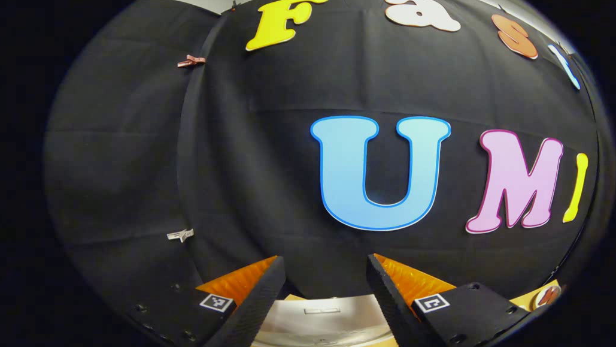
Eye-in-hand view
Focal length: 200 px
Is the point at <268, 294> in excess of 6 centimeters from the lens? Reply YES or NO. YES.
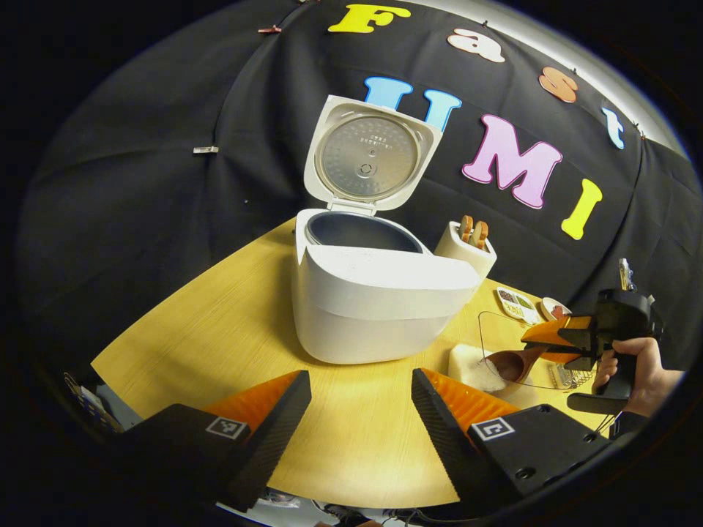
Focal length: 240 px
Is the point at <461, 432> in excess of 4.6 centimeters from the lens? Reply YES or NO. YES.
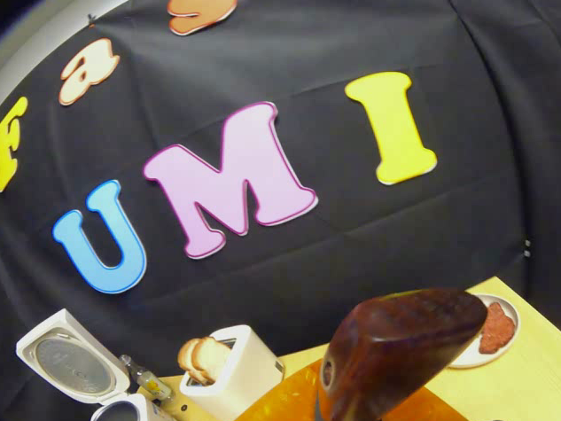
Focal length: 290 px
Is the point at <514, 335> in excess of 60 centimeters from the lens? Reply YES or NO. NO.
